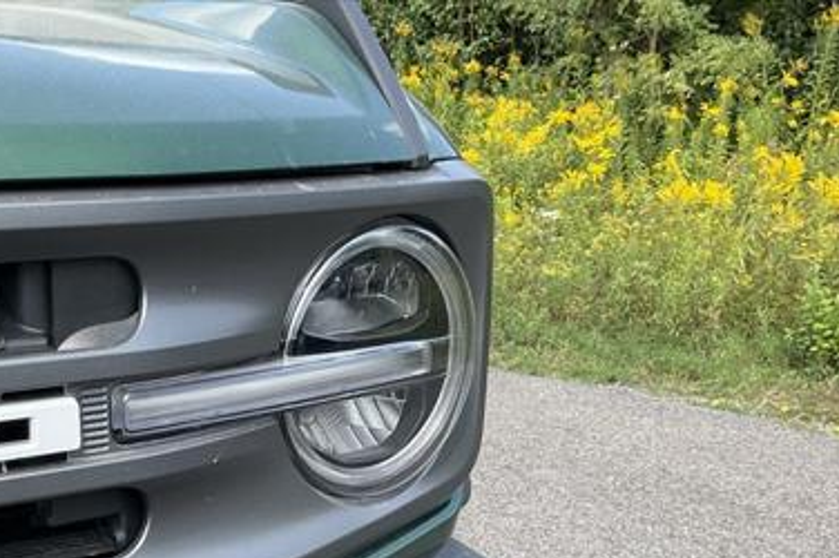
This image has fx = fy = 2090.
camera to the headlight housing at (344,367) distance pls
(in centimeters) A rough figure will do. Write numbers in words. One hundred eighty-one centimetres.
